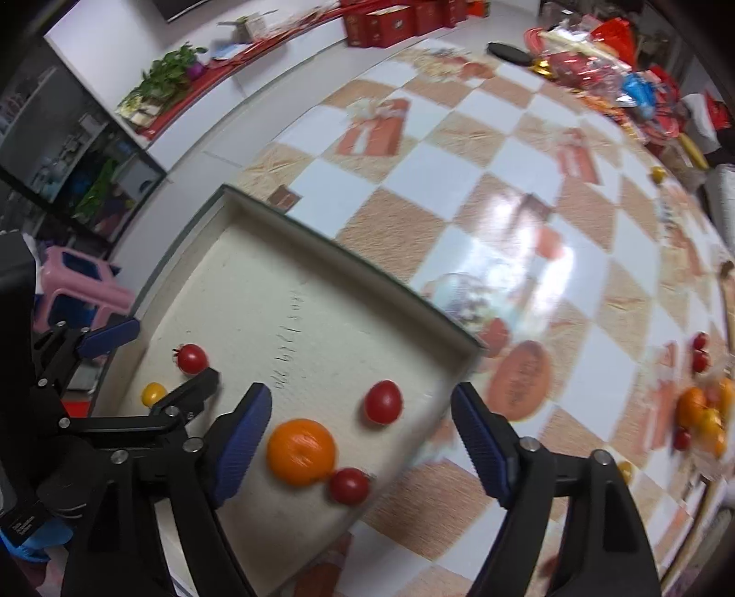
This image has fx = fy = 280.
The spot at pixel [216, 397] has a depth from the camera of 17.1 centimetres.
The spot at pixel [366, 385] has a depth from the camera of 16.3 centimetres.
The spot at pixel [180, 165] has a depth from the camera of 105.2 centimetres.
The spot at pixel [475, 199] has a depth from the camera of 19.0 centimetres.
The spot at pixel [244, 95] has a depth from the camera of 105.6 centimetres.
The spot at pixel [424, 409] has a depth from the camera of 15.7 centimetres.
